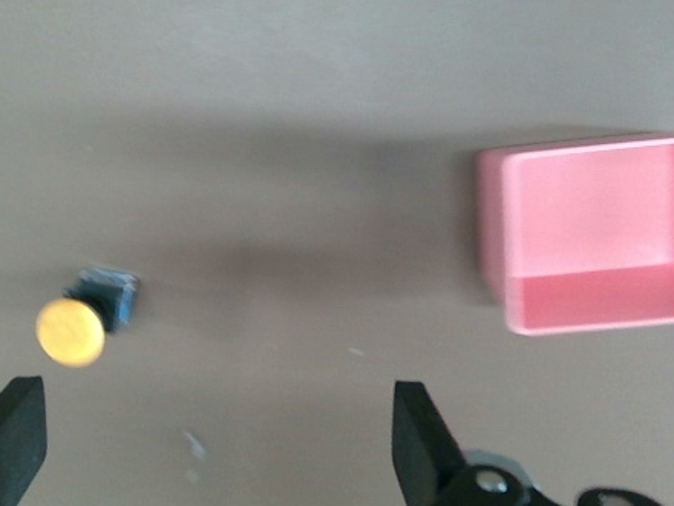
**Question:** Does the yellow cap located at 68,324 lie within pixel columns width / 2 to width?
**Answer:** no

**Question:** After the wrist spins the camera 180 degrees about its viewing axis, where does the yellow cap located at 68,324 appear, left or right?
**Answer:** right

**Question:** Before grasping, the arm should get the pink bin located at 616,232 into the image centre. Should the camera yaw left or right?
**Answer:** right

